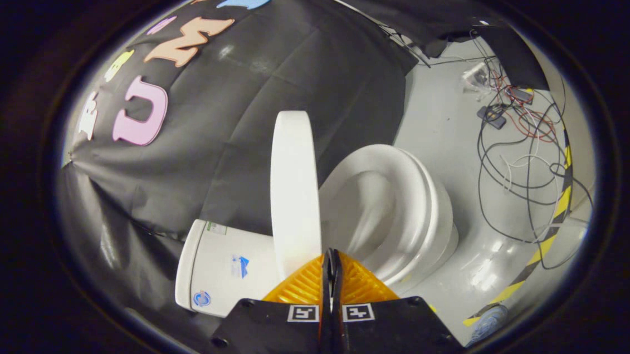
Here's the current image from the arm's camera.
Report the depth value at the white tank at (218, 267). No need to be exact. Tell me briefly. Roughly 36 cm from the viewpoint.
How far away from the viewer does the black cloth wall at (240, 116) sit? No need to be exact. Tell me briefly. The depth is 59 cm.
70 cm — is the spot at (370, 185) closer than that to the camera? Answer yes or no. Yes
